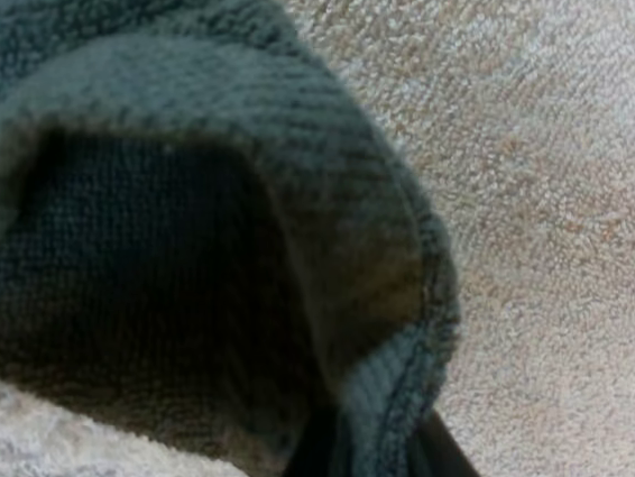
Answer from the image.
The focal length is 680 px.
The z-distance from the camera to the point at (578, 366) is 8.3 in.
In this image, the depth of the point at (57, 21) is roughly 4.8 in.
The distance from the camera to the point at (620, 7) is 7.0 in.
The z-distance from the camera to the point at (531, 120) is 7.1 in.
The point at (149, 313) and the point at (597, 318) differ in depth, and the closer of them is the point at (149, 313).
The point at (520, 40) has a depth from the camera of 6.8 in.
